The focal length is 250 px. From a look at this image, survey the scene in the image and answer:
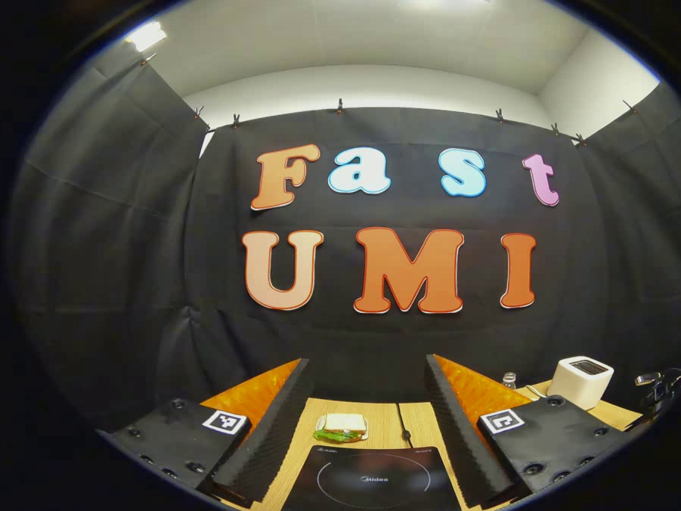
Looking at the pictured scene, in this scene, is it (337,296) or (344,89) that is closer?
(337,296)

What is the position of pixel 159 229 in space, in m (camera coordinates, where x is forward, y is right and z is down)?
(0.677, -0.660, -0.100)

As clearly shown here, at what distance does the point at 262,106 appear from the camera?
1.47 meters

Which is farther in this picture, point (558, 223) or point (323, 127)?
point (323, 127)

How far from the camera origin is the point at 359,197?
81.3 cm

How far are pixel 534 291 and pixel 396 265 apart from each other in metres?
0.52

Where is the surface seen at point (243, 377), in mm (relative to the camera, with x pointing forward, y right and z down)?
(777, -394, 543)

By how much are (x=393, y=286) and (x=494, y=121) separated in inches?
41.87

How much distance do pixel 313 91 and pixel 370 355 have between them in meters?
2.11

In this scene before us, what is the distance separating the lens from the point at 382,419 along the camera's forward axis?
1.802 feet

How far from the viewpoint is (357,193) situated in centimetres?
81.9

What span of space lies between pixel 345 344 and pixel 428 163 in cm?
79.6

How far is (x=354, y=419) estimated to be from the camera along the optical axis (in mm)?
515

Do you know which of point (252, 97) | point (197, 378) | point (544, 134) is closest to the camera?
point (197, 378)

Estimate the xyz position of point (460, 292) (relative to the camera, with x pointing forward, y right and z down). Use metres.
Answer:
(0.675, 0.374, 0.134)

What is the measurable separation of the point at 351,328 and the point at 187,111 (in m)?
1.45

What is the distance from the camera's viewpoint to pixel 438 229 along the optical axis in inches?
28.89

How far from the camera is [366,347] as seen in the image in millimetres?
706

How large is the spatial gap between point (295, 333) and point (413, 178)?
0.75m

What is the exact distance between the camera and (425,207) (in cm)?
76.2

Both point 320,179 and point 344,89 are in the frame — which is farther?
point 344,89

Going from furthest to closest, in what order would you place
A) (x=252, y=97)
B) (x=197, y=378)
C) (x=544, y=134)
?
(x=252, y=97), (x=544, y=134), (x=197, y=378)

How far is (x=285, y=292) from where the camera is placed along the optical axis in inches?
30.60
